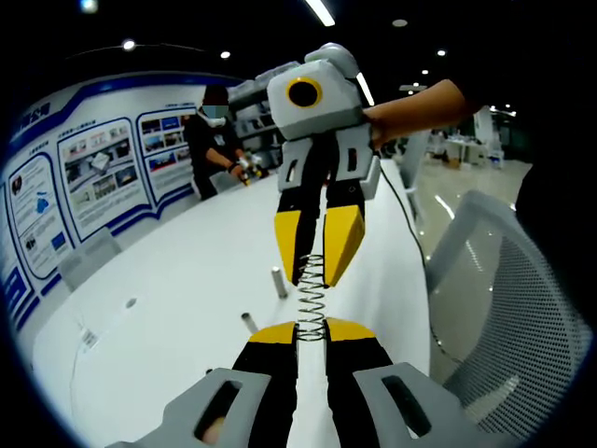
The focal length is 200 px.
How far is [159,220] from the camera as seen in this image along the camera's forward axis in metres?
1.824

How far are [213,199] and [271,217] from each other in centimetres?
72.1

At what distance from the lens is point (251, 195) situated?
1.028 meters

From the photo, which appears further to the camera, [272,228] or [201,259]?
[272,228]

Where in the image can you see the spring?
(312, 292)

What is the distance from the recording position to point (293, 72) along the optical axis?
11.6 centimetres

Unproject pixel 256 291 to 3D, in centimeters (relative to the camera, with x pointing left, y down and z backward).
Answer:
(8.7, 11.4, -33.8)

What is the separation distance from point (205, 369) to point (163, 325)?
5.83 inches

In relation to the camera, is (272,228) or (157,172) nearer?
(272,228)

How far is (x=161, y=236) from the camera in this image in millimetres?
731

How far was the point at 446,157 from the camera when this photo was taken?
3784mm

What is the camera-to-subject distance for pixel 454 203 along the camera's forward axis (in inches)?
82.53

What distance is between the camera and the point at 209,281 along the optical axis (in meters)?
0.384

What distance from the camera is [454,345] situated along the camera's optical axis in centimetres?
18.7

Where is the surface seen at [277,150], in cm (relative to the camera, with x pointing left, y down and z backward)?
(36.4, -105.8, -253.2)

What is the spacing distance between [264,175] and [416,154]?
112.0 cm

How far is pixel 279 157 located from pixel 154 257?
7.363 feet

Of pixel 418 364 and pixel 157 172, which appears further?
pixel 157 172
